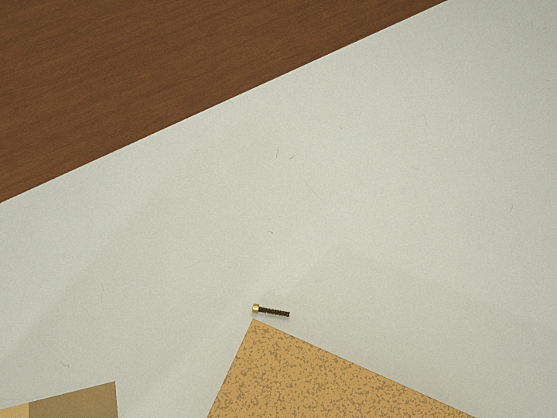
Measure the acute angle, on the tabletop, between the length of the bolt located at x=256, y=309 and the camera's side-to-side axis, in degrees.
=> 10 deg
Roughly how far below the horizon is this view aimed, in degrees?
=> 63 deg
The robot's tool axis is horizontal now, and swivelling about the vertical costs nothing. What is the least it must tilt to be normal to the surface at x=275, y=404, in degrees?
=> 90 deg
